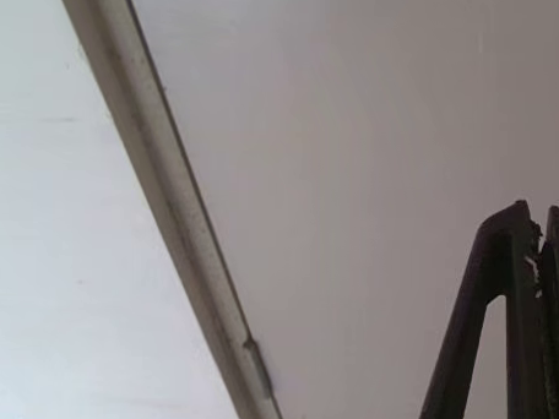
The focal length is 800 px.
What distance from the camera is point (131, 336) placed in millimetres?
786

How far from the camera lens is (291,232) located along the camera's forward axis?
2.312 feet

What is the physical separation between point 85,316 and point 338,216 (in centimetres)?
25.7

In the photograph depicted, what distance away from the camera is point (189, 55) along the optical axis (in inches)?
23.71

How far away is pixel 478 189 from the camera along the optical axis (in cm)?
63.9

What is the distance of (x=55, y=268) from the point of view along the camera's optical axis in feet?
2.422

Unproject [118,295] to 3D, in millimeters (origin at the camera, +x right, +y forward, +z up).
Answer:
(-137, 750, -78)

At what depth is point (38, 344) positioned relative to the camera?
0.814 meters

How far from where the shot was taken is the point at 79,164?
65.2cm

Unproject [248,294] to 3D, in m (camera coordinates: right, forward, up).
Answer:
(-0.027, 0.768, -0.080)

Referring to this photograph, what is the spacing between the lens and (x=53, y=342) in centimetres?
81.1

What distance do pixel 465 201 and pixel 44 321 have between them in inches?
15.85

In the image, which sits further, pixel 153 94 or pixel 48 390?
pixel 48 390

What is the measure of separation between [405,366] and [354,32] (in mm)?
382

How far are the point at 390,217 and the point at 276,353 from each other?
0.225 meters

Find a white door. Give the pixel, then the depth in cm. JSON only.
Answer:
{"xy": [466, 63], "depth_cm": 56.4}
